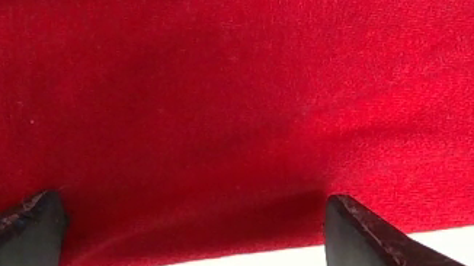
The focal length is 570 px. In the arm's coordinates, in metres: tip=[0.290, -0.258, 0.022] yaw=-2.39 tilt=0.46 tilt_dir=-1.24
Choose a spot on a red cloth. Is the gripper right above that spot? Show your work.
Red cloth: pixel (199, 12)
Going straight down, the gripper lands at: (186, 194)
Error right in the picture ≈ 0.007 m
Error up in the picture ≈ 0.047 m
Picture right, in the arm's axes = (cos(yaw), sin(yaw)) = (cos(-2.39), sin(-2.39)) = (-0.731, -0.683)
Picture up, in the arm's axes = (-sin(yaw), cos(yaw)) = (0.683, -0.731)
Move = error right · picture right + error up · picture up = 0.007 · (-0.731, -0.683) + 0.047 · (0.683, -0.731) = (0.027, -0.039) m
New position = tip + move = (0.290, -0.258) + (0.027, -0.039) = (0.317, -0.297) m
Length of the move = √(0.027² + (-0.039)²) = 0.047 m
Lined up (within 0.02 m)? 0.047 ≥ 0.02, so no
